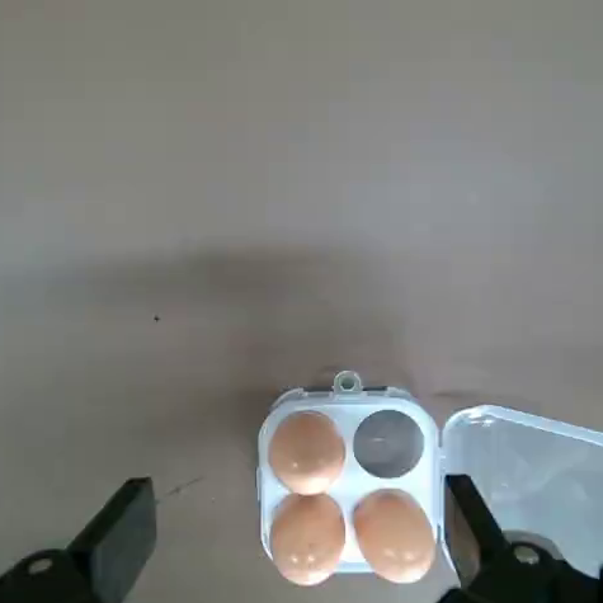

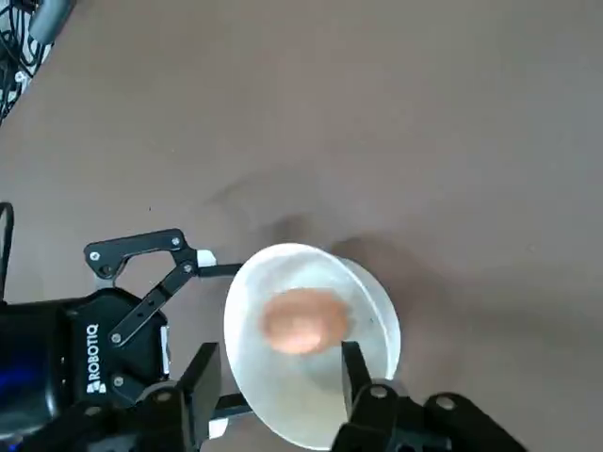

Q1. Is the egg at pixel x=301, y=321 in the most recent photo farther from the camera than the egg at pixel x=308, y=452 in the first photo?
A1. no

